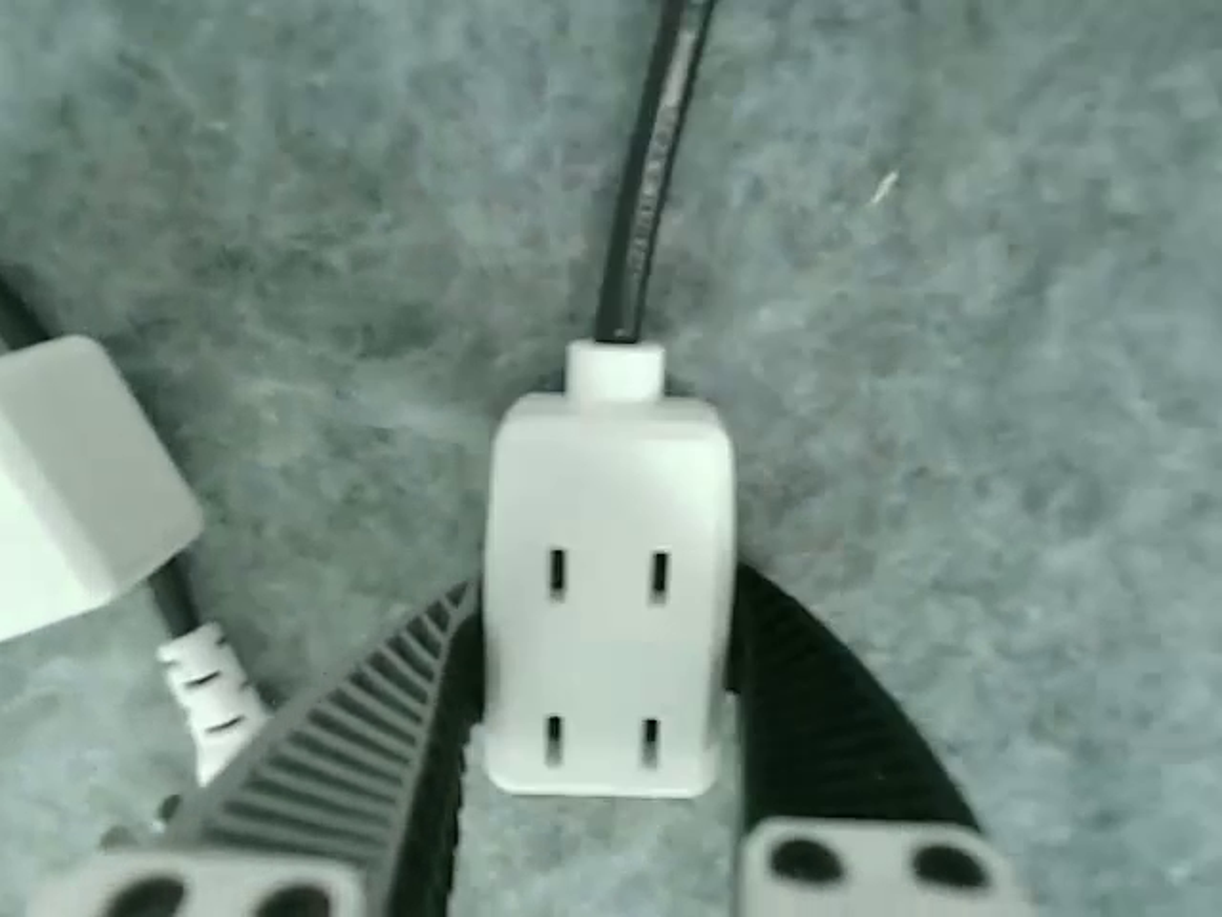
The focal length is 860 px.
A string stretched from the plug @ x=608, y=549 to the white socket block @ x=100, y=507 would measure 6 cm.
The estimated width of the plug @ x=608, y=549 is 3 cm.
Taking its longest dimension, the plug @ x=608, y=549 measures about 5 cm.
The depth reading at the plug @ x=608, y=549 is 10 cm.
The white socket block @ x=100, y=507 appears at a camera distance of 10 cm.
